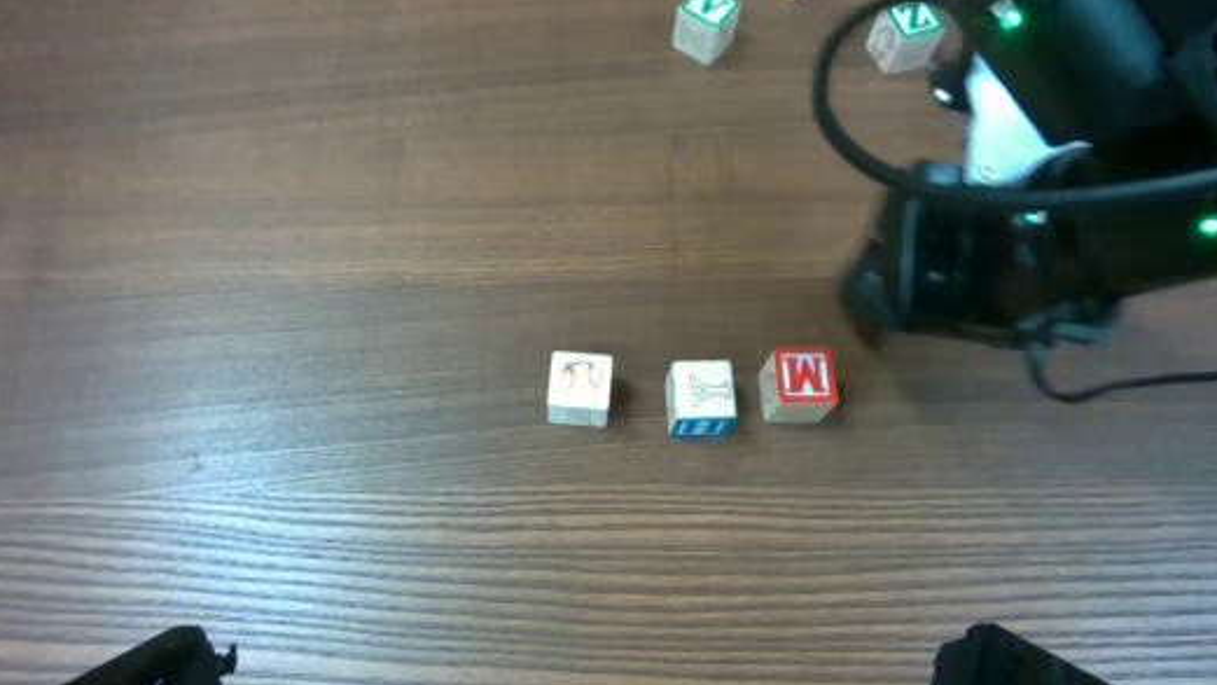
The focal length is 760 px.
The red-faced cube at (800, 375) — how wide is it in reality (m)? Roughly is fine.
That'd be about 0.04 metres.
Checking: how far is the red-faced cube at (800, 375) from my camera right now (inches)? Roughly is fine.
15 inches, roughly.
